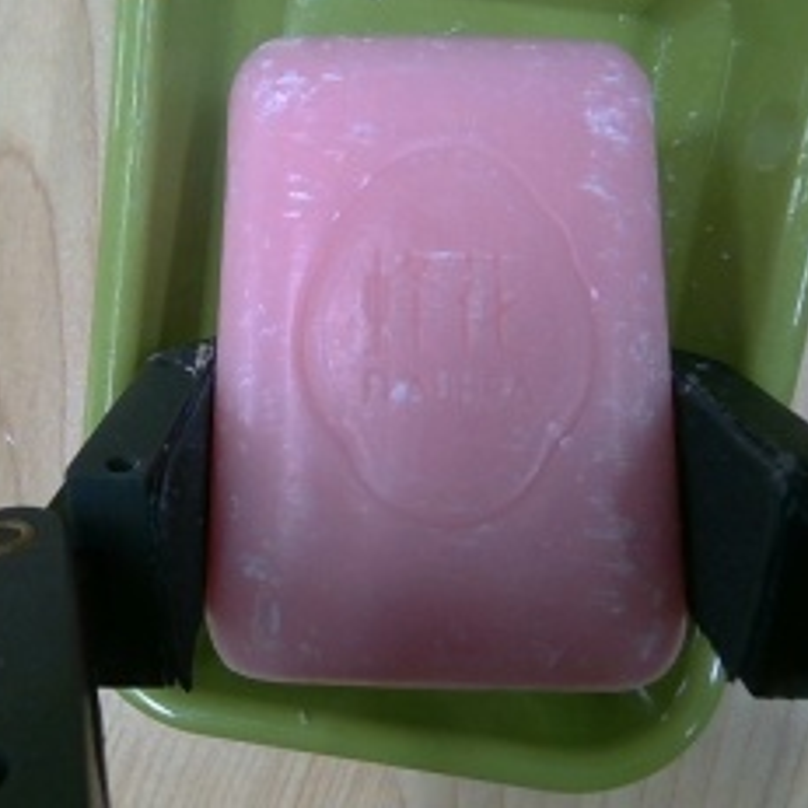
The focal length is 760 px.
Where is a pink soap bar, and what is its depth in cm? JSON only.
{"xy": [442, 515], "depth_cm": 7.5}
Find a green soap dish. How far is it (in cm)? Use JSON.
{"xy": [746, 36], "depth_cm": 10.4}
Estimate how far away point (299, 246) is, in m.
0.08
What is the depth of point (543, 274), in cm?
7.6
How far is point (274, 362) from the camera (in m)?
0.08
